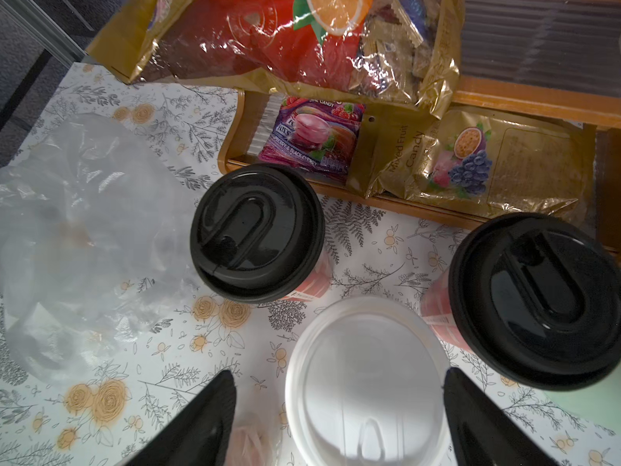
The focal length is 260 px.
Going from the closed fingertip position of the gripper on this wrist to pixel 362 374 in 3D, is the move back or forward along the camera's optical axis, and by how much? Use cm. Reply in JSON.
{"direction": "forward", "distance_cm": 3.2}

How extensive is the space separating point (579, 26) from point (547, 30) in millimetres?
24

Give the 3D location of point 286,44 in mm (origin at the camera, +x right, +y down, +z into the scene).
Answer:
(-15, -118, 179)

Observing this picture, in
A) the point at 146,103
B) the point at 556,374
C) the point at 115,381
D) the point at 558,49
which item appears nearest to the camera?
the point at 556,374

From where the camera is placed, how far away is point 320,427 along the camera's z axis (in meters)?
0.124

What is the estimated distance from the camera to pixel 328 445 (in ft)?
0.398

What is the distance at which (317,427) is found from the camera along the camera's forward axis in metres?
0.125

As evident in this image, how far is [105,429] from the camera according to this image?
1.065ft

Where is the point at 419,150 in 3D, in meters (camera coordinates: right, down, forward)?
(0.126, -0.087, 0.287)

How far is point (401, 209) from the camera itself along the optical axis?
31.0cm

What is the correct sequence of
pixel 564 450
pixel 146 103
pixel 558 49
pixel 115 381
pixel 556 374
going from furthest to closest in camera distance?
pixel 146 103
pixel 115 381
pixel 564 450
pixel 558 49
pixel 556 374

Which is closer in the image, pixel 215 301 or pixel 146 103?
pixel 215 301

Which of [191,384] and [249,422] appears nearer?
[249,422]

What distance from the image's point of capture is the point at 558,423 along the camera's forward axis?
0.774ft

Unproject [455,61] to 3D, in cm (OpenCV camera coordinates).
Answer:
(9.6, -10.6, 16.4)

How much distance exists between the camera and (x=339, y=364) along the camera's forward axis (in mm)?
130

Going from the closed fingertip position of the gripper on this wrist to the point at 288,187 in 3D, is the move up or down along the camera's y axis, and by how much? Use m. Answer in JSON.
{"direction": "up", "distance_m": 0.078}

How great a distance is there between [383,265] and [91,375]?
15.05 inches

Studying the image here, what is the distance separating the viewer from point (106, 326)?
1.192 ft

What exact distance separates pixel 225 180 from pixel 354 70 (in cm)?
11.0

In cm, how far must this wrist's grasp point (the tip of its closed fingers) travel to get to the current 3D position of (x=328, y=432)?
4.7

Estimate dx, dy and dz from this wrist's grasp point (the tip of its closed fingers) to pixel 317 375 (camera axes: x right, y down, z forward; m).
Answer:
(-0.006, 0.015, 0.037)

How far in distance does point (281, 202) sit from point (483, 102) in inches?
6.61

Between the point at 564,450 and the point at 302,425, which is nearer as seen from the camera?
the point at 302,425

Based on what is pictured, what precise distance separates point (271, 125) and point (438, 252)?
0.297 m

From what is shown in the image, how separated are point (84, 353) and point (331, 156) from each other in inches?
15.34

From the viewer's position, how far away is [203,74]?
20.6 cm
